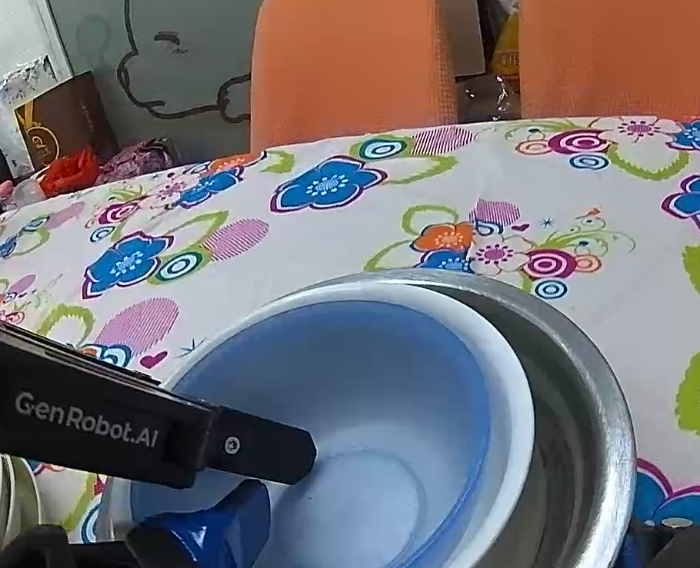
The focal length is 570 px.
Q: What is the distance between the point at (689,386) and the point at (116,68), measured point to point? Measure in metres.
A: About 1.88 metres, straight-line.
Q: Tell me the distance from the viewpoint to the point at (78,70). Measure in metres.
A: Somewhere near 1.71 metres.
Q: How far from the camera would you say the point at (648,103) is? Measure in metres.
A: About 0.78 metres.
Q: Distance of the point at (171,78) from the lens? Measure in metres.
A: Estimated at 1.65 metres.
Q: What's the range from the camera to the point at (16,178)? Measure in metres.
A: It's roughly 2.02 metres from the lens.
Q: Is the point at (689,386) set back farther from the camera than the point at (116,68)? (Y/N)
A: N
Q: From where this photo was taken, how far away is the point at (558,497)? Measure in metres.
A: Looks like 0.11 metres.
